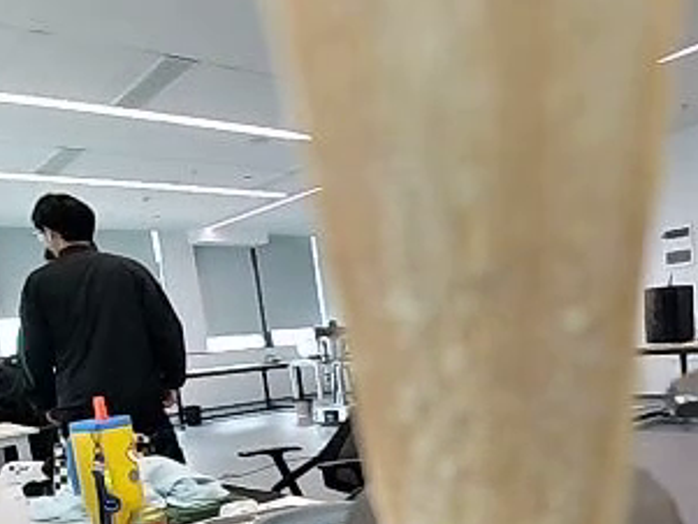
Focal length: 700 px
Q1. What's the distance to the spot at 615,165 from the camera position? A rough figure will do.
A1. 4 cm

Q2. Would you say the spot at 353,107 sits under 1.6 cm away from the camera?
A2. No

